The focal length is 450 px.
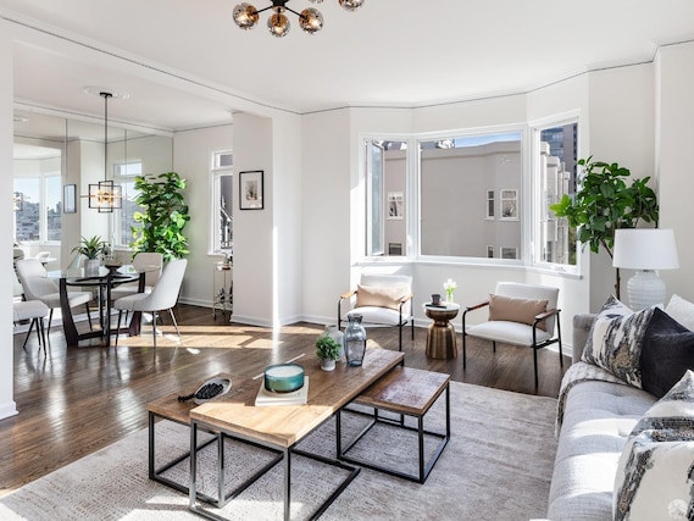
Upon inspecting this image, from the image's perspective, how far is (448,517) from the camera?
202cm

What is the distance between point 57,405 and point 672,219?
498 cm

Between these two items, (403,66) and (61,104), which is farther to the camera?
(61,104)

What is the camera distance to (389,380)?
2662 millimetres

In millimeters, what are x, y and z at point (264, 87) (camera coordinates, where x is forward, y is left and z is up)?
(5076, 917, 1923)

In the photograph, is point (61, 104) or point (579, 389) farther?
point (61, 104)

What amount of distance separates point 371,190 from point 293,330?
2.05 meters

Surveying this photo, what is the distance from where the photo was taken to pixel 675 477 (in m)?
0.94

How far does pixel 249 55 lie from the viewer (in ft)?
13.6

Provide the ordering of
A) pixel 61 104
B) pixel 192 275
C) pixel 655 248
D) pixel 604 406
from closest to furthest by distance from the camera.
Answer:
pixel 604 406 → pixel 655 248 → pixel 61 104 → pixel 192 275

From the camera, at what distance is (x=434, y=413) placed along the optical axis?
3.15 m

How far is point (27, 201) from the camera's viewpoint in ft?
19.0

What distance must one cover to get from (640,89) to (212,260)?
19.5 feet

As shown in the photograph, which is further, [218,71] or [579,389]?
[218,71]

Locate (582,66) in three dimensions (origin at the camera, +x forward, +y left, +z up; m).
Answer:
(4.27, -2.25, 1.85)

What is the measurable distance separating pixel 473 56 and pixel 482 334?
2503 millimetres

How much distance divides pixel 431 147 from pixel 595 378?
13.0 ft

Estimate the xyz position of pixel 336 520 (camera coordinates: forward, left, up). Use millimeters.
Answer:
(2016, 47, -1151)

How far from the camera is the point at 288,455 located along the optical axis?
186 cm

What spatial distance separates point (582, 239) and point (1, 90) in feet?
15.0

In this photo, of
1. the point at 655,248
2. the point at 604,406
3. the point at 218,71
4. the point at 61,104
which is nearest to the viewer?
the point at 604,406

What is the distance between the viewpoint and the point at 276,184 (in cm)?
579

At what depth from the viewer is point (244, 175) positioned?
601 cm
